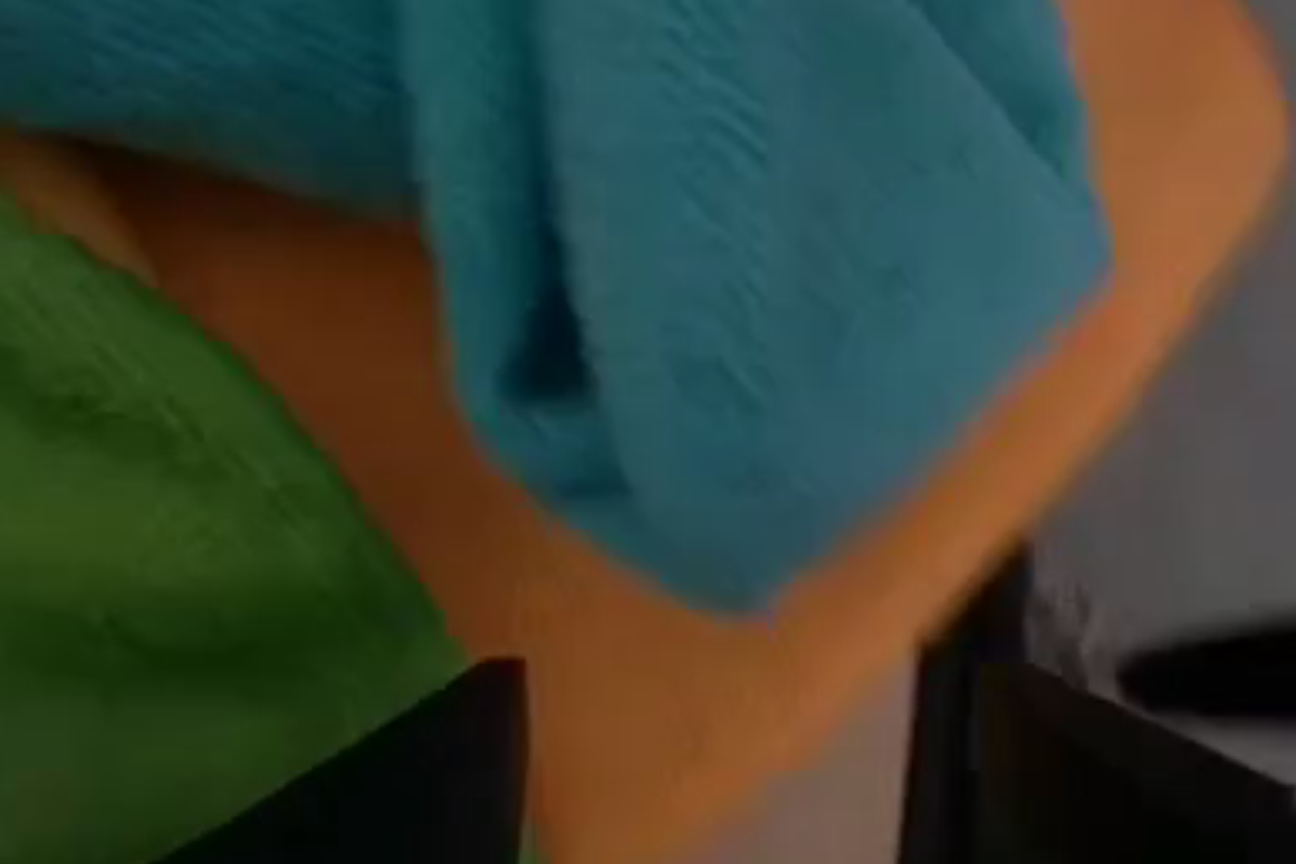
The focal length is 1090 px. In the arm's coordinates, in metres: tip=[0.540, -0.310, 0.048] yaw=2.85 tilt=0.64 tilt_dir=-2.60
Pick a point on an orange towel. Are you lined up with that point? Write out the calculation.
Orange towel: pixel (684, 701)
Spot straight below the gripper: (640, 702)
Offset right in the image ≈ 0.006 m
Offset up in the image ≈ 0.000 m
Image right, in the arm's axes = (cos(yaw), sin(yaw)) = (cos(2.85), sin(2.85)) = (-0.958, 0.287)
Image up, in the arm's axes = (-sin(yaw), cos(yaw)) = (-0.287, -0.958)
Move = offset right × image right + offset up × image up = 0.006 × (-0.958, 0.287) + 0.000 × (-0.287, -0.958) = (-0.006, 0.002) m
New position = tip + move = (0.540, -0.310) + (-0.006, 0.002) = (0.534, -0.308) m
Distance to move = √((-0.006)² + 0.002²) = 0.006 m
Lined up (within 0.02 m)? 0.006 < 0.02, so yes
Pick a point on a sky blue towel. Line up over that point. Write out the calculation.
Sky blue towel: pixel (714, 115)
Spot straight below the gripper: (640, 702)
Offset right in the image ≈ -0.017 m (measured parallel to the ground, though from here the point appears right of the landing spot)
Offset up in the image ≈ 0.049 m
Image right, in the arm's axes = (cos(yaw), sin(yaw)) = (cos(2.85), sin(2.85)) = (-0.958, 0.287)
Image up, in the arm's axes = (-sin(yaw), cos(yaw)) = (-0.287, -0.958)
Move = offset right × image right + offset up × image up = -0.017 × (-0.958, 0.287) + 0.049 × (-0.287, -0.958) = (0.002, -0.052) m
New position = tip + move = (0.540, -0.310) + (0.002, -0.052) = (0.542, -0.362) m
Distance to move = √(0.002² + (-0.052)²) = 0.052 m
Lined up already (within 0.02 m)? 0.052 ≥ 0.02, so no
